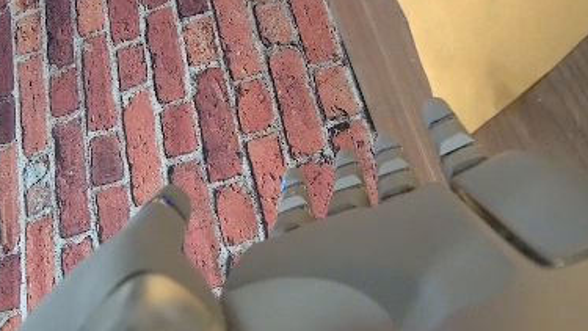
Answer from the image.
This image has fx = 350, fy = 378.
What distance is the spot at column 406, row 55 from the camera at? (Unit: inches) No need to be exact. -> ~13 inches
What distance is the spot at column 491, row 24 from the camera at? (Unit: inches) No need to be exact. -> ~7 inches
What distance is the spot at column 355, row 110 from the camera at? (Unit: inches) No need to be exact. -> ~22 inches
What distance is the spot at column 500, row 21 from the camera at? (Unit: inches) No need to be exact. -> ~7 inches
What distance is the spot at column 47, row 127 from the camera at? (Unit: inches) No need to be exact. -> ~25 inches
